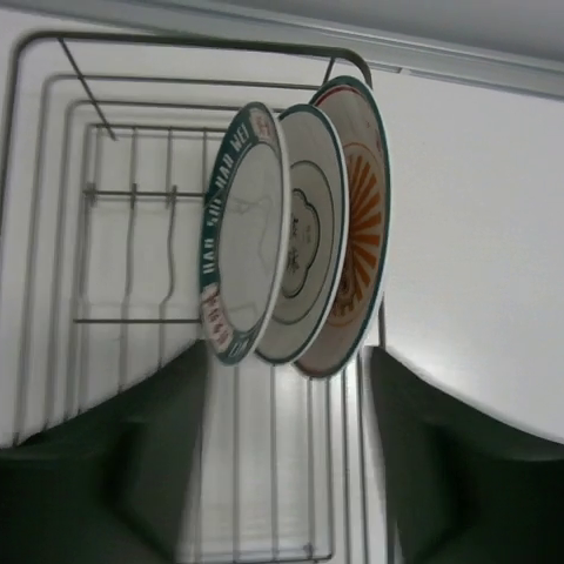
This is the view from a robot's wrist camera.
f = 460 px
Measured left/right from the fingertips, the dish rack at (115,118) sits 0.157 m to the left.
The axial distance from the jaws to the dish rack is 0.316 m.
